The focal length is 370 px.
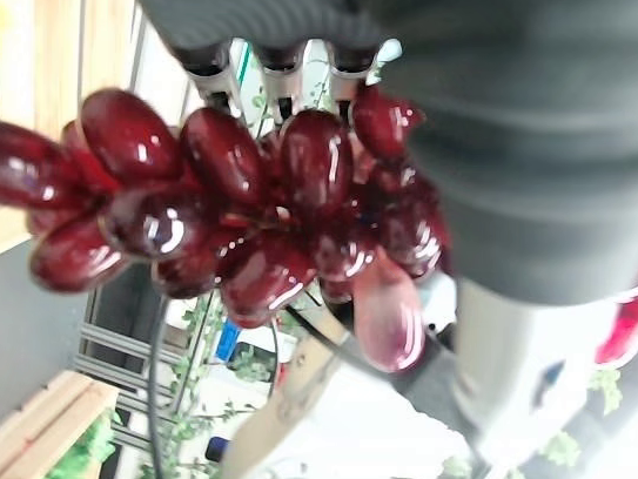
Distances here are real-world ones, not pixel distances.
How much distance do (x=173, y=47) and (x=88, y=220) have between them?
0.07m

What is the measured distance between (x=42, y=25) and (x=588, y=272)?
57.6 cm

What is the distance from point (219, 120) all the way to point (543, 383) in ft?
0.42

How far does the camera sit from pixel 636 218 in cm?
6.1

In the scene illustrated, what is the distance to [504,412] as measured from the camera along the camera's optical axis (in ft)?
0.36

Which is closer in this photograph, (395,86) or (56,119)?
(395,86)

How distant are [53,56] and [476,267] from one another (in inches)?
22.55

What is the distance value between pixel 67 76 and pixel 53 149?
479 mm

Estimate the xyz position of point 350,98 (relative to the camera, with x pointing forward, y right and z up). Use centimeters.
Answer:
(13.7, 1.2, 5.1)

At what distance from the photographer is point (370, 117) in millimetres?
135

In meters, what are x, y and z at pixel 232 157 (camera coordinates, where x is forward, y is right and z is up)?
(0.124, -0.029, 0.027)

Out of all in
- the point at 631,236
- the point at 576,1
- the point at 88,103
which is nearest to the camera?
the point at 576,1

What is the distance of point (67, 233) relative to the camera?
12.4 centimetres

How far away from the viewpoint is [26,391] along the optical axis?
29.61 inches

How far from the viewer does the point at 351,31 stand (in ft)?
0.25

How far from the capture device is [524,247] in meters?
0.07

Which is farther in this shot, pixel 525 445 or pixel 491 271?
pixel 525 445

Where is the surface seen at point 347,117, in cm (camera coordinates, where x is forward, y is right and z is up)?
(14.3, 1.1, 4.6)

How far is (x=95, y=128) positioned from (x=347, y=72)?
0.08 metres

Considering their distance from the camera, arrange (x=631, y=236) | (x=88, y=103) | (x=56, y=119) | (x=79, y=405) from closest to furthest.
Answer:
(x=631, y=236), (x=88, y=103), (x=56, y=119), (x=79, y=405)

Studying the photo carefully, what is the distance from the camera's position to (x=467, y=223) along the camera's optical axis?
0.238 feet

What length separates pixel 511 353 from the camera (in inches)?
3.63
